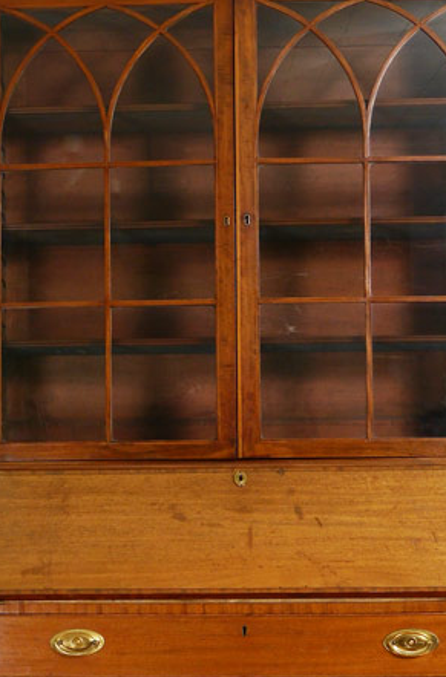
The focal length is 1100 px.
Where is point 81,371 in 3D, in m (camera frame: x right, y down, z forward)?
(-0.31, 0.07, 2.43)

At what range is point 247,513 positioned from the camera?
229 cm

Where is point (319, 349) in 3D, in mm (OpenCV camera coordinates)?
(211, 26, 2422)

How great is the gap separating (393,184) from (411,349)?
0.36m

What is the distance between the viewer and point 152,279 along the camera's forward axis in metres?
2.44

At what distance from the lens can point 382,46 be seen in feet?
8.09

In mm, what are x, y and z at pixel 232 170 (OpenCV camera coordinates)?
(19, -360, 2429)

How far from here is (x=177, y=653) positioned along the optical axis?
2169mm

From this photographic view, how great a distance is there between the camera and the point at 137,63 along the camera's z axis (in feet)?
8.12

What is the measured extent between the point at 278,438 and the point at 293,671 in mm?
500

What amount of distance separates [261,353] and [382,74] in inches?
25.8

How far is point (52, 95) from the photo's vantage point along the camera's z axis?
97.8 inches

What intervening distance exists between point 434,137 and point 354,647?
1108 millimetres

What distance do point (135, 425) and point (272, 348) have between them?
0.34 meters

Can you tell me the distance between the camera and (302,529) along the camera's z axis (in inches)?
89.3

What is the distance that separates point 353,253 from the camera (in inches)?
96.5

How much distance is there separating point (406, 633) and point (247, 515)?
403 mm

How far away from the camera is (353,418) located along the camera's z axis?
2.39 m
